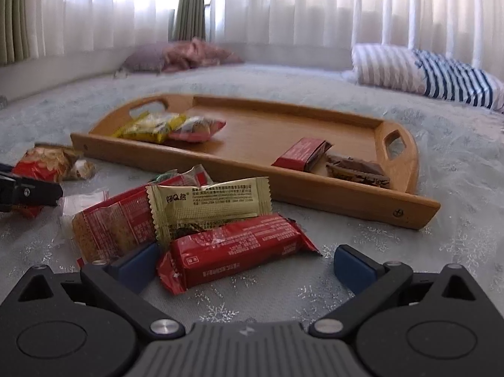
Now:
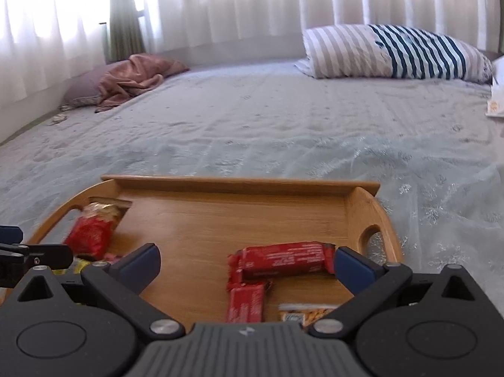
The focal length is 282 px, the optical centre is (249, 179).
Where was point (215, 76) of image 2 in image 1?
[268, 70]
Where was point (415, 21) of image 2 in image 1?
[454, 54]
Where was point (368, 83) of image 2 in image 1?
[403, 95]
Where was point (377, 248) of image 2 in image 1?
[395, 146]
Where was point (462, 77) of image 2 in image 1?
[488, 106]
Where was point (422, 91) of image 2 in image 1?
[448, 107]
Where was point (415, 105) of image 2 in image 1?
[440, 112]
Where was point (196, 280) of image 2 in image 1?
[261, 140]
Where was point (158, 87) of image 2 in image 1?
[215, 68]
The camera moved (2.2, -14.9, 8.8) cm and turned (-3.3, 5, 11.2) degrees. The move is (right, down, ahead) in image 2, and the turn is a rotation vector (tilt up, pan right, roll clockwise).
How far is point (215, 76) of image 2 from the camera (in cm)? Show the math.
Match in image 1: (268, 70)
Lens distortion: too large to triangulate
Estimated depth ≈ 119.1 cm
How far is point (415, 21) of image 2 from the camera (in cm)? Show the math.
Match in image 1: (454, 54)
Lens distortion: too large to triangulate
Estimated depth ≈ 113.6 cm
